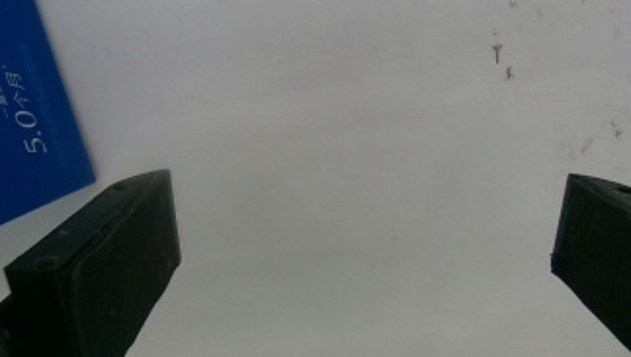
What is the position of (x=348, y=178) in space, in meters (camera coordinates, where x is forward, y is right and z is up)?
(0.187, 0.015, 0.000)

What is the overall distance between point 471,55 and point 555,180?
66 millimetres

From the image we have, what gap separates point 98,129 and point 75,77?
0.080 ft

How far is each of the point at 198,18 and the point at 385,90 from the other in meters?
0.083

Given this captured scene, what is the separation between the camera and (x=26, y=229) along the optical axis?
204 mm

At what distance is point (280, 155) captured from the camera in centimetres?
18.6

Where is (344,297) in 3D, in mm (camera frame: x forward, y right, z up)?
(203, 14, -56)

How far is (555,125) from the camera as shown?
0.574ft

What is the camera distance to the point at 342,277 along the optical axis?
0.656ft

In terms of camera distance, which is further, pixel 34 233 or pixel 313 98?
pixel 34 233

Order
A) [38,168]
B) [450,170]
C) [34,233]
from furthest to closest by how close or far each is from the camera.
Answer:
[34,233]
[450,170]
[38,168]

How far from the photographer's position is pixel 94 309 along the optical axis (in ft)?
0.214

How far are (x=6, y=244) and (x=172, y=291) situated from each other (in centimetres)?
8.4

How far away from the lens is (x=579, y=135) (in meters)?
0.175

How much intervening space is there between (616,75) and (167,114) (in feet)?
0.618

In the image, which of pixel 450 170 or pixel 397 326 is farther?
pixel 397 326

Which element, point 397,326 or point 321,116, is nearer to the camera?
point 321,116

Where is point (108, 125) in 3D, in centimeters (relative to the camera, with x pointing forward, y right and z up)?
(18.8, -9.2, 2.4)

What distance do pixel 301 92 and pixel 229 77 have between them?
3.1 centimetres

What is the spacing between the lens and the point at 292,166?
0.187 m

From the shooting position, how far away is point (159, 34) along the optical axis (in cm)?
17.6

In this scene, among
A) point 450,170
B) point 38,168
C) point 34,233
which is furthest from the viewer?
point 34,233

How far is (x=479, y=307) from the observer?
0.200 m
